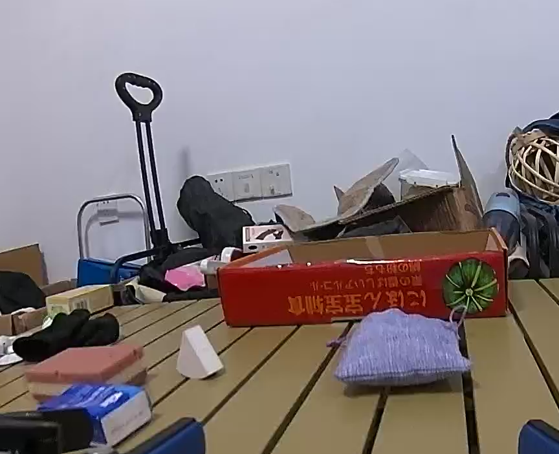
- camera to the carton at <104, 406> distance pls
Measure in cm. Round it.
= 29
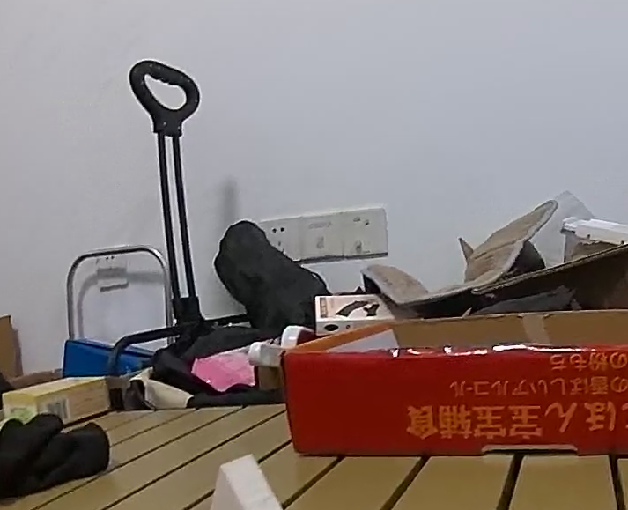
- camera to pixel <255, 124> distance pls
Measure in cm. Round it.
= 130
